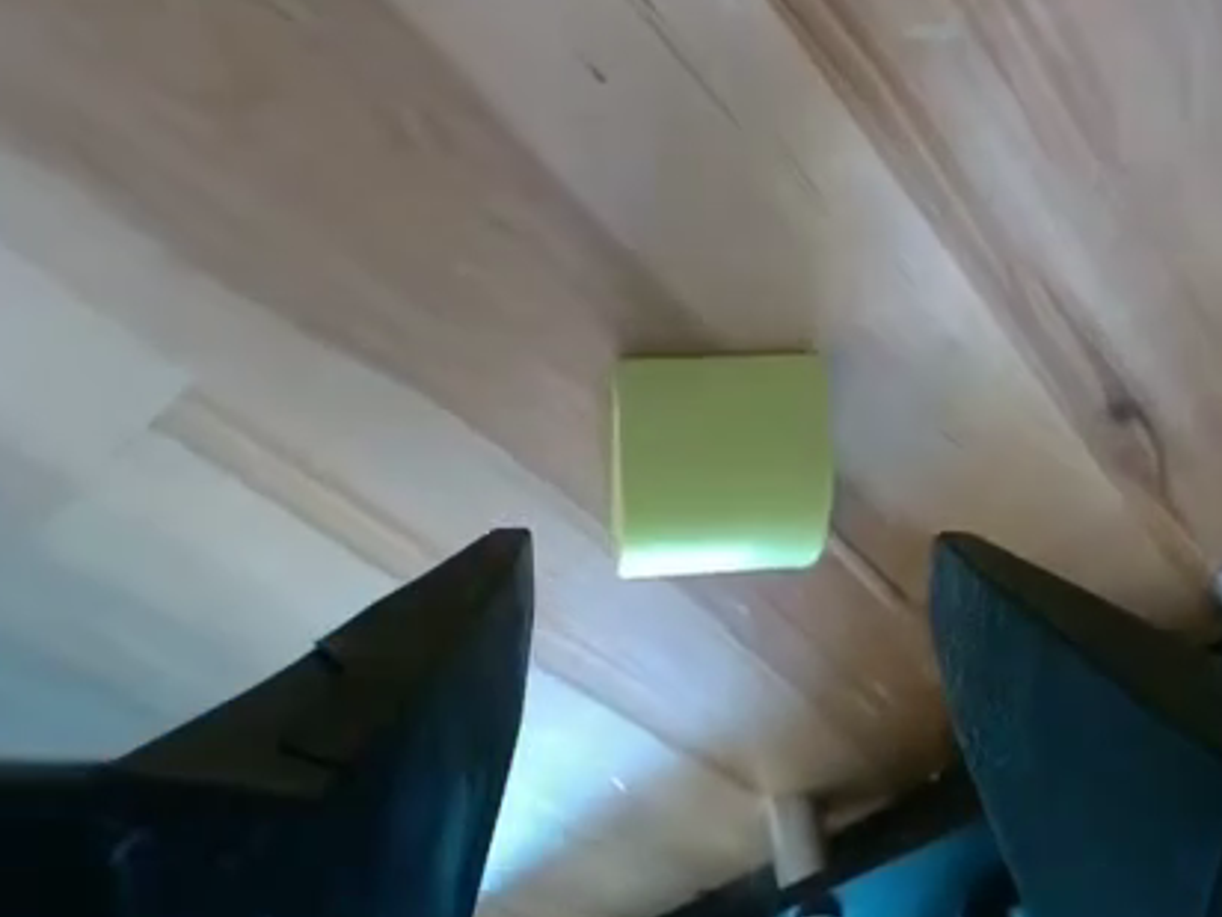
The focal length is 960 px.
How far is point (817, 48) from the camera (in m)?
0.114
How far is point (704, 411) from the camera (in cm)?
13.5
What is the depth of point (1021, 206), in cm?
12.9
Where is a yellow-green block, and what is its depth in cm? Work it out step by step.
Pixel: (725, 449)
Opposite edges: (615, 469), (832, 461)
Apparent span = sqrt((832 - 615)^2 + (469 - 461)^2) = 217 px
Actual span: about 3.0 cm
Depth = focal length * actual span / apparent span = 960 * 3.0 / 217 = 13.3 cm
